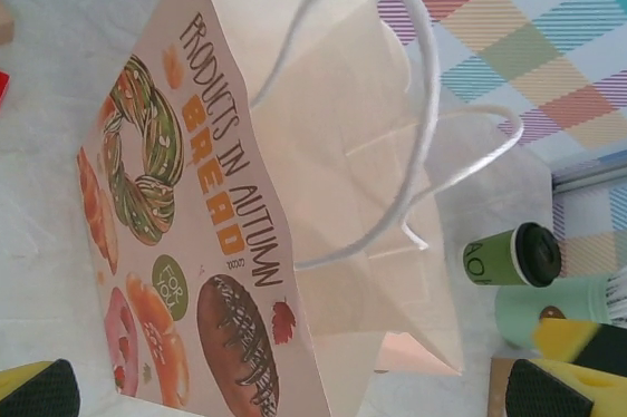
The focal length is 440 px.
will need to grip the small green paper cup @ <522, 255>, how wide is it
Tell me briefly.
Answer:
Something like 0.075 meters.
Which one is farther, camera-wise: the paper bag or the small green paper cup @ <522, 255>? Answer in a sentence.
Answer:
My answer is the small green paper cup.
